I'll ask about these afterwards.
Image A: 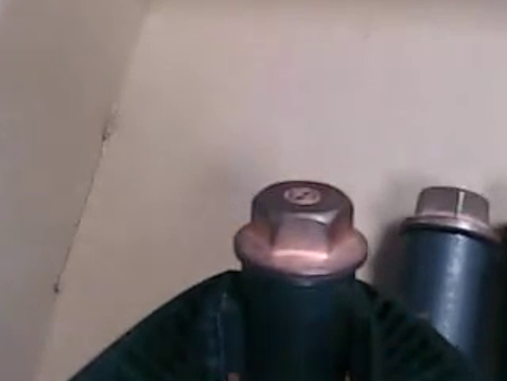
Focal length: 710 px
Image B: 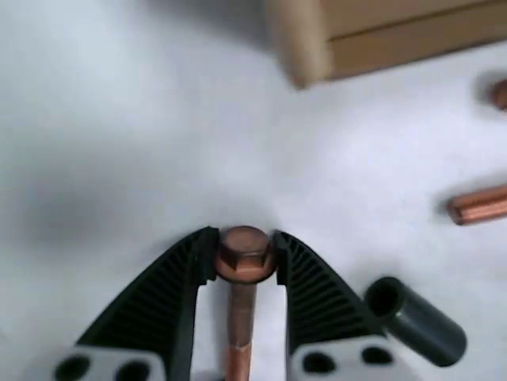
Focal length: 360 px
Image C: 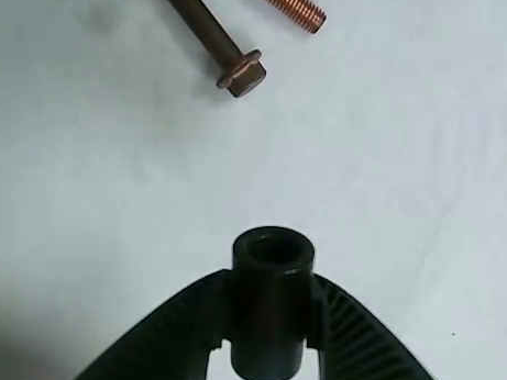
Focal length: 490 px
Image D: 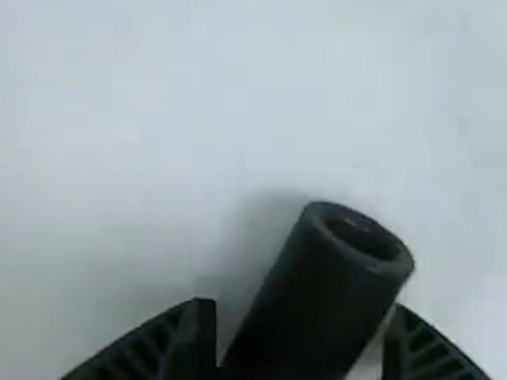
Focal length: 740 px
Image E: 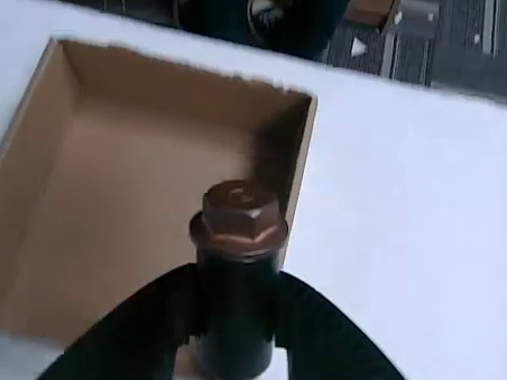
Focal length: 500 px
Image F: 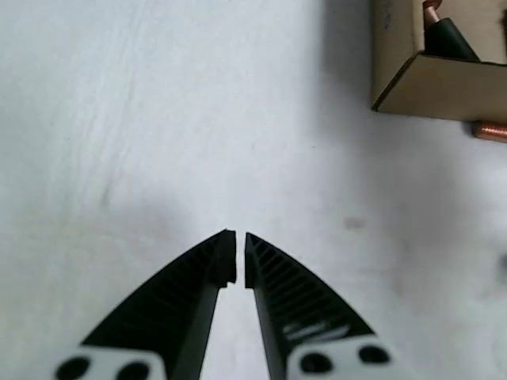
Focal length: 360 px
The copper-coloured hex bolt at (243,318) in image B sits 124mm from the camera.
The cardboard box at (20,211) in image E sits 280mm from the camera.
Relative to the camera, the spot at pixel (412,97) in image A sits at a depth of 169mm.
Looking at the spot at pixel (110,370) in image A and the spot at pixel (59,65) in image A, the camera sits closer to the spot at pixel (110,370) in image A.
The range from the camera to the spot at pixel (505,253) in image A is 137mm.
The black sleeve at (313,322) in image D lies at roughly 112mm from the camera.
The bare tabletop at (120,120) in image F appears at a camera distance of 191mm.
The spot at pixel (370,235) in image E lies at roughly 297mm from the camera.
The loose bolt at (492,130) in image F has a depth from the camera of 189mm.
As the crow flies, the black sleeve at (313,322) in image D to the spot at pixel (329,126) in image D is 30mm.
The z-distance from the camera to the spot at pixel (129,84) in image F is 197mm.
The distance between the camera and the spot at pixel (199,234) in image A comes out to 169mm.
